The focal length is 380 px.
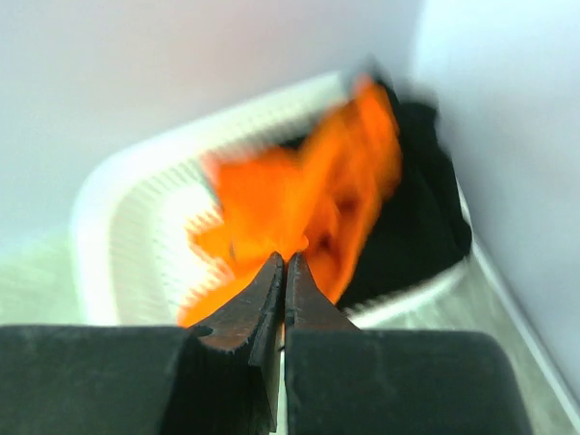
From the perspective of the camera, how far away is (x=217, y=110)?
15.90 inches

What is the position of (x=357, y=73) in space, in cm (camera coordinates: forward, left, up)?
(41.4, -7.4, 15.9)

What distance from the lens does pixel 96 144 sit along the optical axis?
0.381m

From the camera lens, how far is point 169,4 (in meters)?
0.281

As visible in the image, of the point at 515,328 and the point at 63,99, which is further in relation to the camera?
the point at 515,328

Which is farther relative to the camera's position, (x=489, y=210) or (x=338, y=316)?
(x=489, y=210)

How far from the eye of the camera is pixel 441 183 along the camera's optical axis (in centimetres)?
32.8

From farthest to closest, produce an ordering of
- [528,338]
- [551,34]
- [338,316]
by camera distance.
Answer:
[528,338], [551,34], [338,316]

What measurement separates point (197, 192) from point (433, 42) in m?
0.307

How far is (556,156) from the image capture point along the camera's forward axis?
0.901 ft

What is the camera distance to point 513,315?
1.253 ft

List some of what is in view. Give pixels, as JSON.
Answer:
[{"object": "bright orange t-shirt", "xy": [317, 193]}]

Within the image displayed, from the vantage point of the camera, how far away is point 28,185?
1.306ft

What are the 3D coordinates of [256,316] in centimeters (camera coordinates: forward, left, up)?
(8.5, 0.8, -2.2)

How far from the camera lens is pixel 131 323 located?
378 mm

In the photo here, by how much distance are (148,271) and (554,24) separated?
42.6 cm

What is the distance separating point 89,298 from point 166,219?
131 mm

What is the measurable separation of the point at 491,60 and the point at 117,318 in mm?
405
